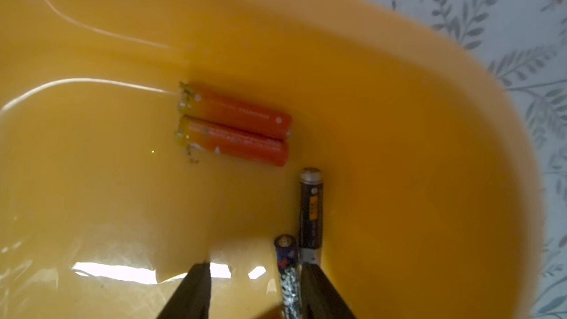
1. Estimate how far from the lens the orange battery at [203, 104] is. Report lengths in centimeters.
8.6 centimeters, roughly.
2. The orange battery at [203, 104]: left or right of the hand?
Left, judging by the image.
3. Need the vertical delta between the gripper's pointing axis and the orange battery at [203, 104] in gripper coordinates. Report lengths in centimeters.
Offset is 6.2 centimeters up.
